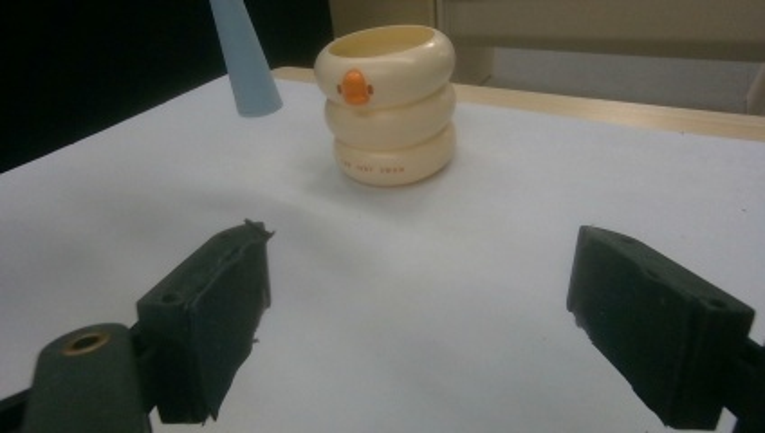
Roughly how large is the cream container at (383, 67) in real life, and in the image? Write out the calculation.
True size ≈ 12.9 cm
Opposite edges: (382, 28), (389, 185)
Size in pixels = √((389 - 382)² + (185 - 28)²) = 157 px
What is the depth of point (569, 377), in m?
0.176
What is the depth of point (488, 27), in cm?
163.8
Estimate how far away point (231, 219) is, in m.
0.303
